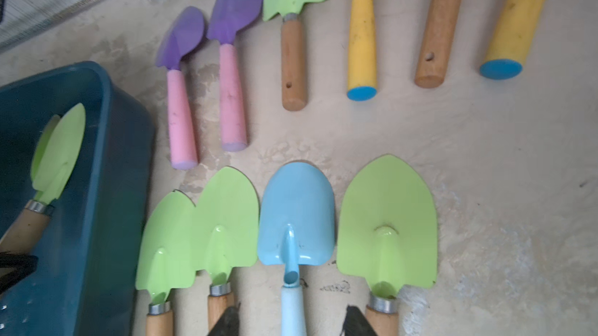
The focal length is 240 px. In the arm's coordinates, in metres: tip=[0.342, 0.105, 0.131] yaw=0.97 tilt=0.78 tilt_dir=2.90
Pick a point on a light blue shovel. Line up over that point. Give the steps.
Light blue shovel: at (296, 216)
Going straight down, the gripper lands at: (338, 288)
Gap right in the picture ≈ -0.030 m
Gap up in the picture ≈ 0.055 m
Picture right, in the arm's axes = (cos(yaw), sin(yaw)) = (cos(0.97), sin(0.97)) = (0.565, 0.825)
Picture up, in the arm's axes = (-sin(yaw), cos(yaw)) = (-0.825, 0.565)
Move = gap right × picture right + gap up × picture up = -0.030 × (0.565, 0.825) + 0.055 × (-0.825, 0.565) = (-0.062, 0.006) m
Target = tip + move = (0.342, 0.105) + (-0.062, 0.006) = (0.280, 0.111) m
Distance to move = √((-0.062)² + 0.006²) = 0.062 m
Lined up already (within 0.02 m)? 0.062 ≥ 0.02, so no
